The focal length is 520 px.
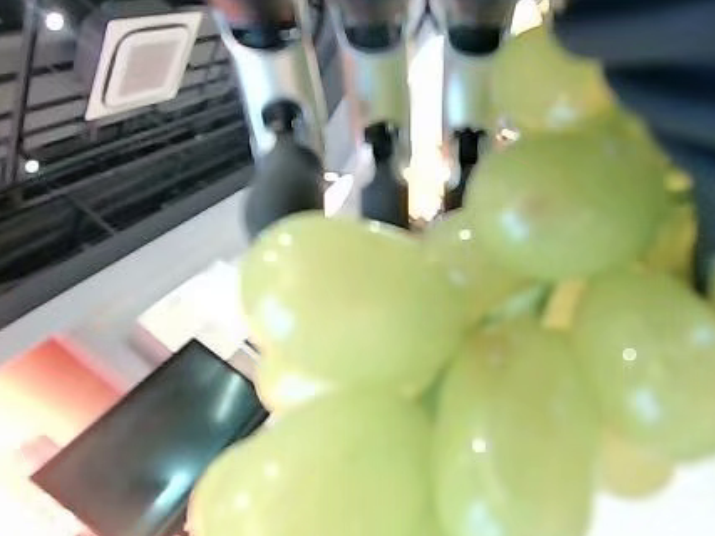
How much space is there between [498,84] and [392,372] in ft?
0.223

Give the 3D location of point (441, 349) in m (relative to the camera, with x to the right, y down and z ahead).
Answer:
(0.014, 0.014, 0.087)

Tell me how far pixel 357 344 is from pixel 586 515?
45mm

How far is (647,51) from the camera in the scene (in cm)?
4.9

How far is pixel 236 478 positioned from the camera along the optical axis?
8.2 centimetres

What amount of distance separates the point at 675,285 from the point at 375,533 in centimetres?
5.9

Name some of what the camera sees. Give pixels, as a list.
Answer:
- grapes (473,386)

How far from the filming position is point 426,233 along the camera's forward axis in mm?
100

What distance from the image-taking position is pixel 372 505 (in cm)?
7.9

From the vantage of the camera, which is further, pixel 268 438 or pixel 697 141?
pixel 268 438

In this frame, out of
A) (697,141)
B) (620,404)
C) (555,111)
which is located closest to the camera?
(697,141)

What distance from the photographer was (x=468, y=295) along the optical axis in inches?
3.48

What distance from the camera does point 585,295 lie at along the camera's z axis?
83 mm

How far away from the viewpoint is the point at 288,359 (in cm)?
8.8

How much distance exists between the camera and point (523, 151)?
0.084 metres

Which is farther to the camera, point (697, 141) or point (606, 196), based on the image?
point (606, 196)

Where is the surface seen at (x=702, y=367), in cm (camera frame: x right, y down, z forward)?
(4.8, 1.4, 6.7)

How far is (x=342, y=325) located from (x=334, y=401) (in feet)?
0.042
